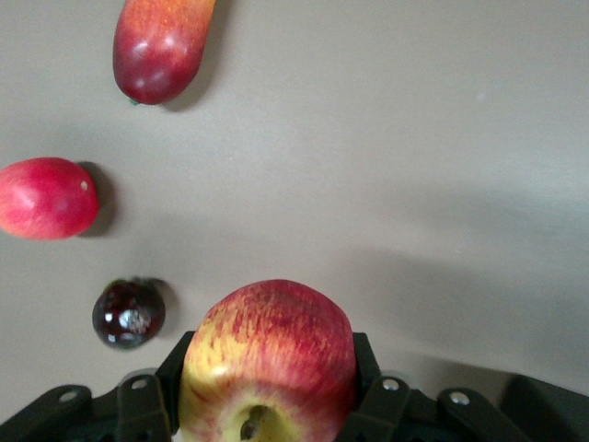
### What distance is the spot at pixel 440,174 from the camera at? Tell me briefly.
Maybe 11 in.

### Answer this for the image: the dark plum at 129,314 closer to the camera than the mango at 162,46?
No.

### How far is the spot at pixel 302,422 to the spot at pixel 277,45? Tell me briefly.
approx 11 in

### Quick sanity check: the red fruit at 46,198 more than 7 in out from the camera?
Yes.

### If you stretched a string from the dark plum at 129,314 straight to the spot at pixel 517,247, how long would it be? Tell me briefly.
approx 13 in

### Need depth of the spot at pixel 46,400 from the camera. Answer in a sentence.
It's roughly 4 in from the lens.

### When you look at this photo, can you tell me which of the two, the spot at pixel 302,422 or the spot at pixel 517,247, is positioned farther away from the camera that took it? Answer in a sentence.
I think the spot at pixel 517,247.

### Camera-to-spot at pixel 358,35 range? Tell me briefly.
Roughly 11 in.

